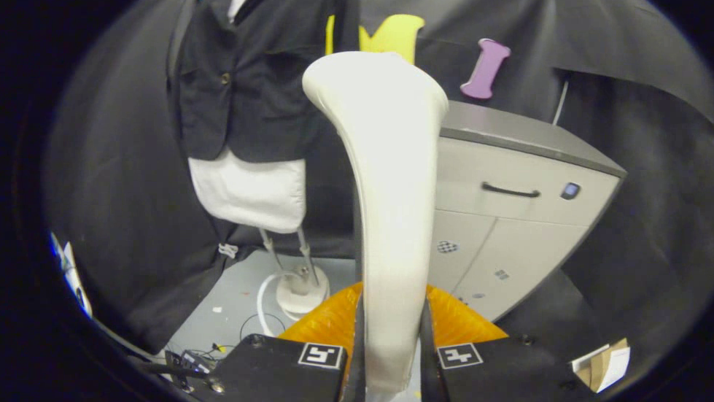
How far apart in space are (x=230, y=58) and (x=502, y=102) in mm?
894

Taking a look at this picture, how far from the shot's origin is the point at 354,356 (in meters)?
0.070

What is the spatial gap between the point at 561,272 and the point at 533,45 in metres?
1.220

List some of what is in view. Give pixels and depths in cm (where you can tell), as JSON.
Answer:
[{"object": "grey office-type cabinet", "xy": [513, 217], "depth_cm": 37.4}, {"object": "dark jacket", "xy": [259, 64], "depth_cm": 33.7}, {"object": "bare grey floor", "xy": [230, 296], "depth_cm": 118.6}, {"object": "mannequin stand", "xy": [299, 285]}, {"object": "steamer", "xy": [383, 165]}]

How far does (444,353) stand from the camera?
0.061 meters

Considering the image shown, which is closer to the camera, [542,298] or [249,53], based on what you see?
[249,53]

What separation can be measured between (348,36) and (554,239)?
685mm

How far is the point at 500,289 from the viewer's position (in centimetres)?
53.6

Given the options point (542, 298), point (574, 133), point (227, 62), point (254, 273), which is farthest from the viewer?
point (254, 273)

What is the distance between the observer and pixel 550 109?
61.4cm

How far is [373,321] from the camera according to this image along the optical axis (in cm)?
10.6

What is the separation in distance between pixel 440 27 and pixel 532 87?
437 millimetres

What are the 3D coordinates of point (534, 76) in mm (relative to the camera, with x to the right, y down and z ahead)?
(644, -540, 564)

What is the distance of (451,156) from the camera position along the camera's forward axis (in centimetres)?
32.6

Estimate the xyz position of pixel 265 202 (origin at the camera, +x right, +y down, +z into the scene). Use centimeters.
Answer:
(-20.2, 0.5, 49.0)

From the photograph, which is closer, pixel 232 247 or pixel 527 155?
pixel 527 155

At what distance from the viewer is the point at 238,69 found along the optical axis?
1.130 feet

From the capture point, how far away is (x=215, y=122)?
0.405 m
